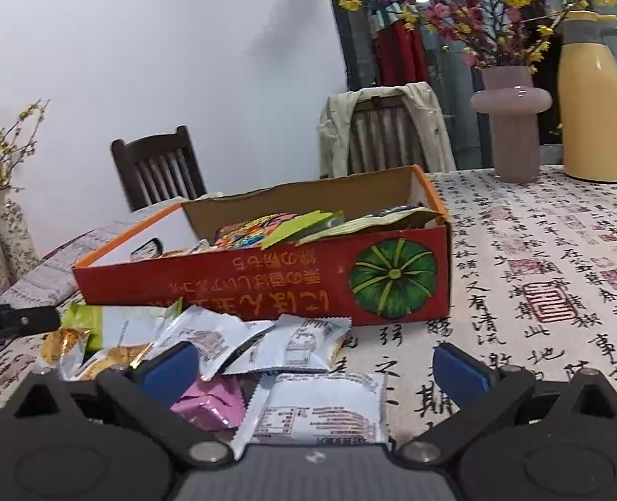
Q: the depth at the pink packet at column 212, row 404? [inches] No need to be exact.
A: Maybe 7 in.
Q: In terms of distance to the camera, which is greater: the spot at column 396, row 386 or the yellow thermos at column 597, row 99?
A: The yellow thermos at column 597, row 99 is the farther one.
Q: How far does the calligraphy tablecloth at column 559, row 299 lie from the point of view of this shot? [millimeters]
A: Looks like 226 mm.
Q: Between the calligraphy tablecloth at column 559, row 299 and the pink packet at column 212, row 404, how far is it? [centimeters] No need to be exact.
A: Estimated: 25 cm.
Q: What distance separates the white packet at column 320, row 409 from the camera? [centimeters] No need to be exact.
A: That's 15 cm.
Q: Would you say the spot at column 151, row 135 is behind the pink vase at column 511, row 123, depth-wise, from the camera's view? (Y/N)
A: Y
